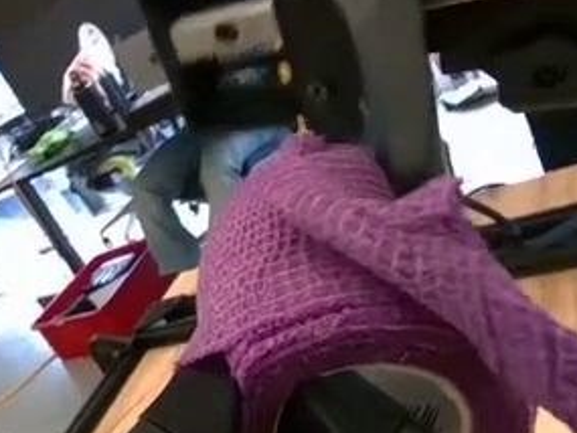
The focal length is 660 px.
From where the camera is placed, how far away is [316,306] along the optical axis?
93 millimetres

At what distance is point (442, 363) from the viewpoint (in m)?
0.10

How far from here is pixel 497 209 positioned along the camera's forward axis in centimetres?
73.7

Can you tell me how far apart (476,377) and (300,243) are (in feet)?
0.11

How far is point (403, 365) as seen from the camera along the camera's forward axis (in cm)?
9.5

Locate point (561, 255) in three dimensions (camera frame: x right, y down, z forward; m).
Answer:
(0.228, 0.035, 0.593)

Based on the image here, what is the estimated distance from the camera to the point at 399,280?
0.310 ft

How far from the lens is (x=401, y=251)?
0.316ft

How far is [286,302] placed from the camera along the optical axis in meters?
0.10

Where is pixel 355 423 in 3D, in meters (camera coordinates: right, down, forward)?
(0.007, 0.023, 0.074)

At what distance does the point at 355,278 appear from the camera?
98 mm

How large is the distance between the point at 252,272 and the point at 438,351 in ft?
0.10

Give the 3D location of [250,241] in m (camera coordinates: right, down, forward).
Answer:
(-0.007, 0.004, 0.110)

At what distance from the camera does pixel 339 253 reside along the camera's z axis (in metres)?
0.10

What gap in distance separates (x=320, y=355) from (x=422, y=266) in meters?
0.02
